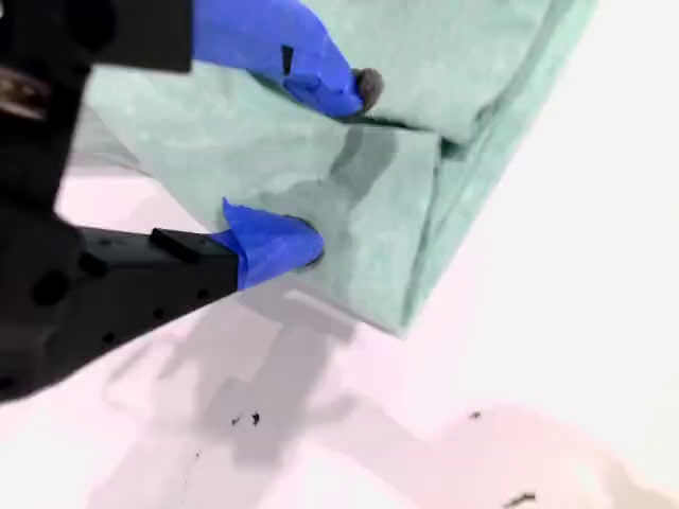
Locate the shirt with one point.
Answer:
[476, 64]

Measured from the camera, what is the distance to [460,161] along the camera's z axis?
0.133 metres
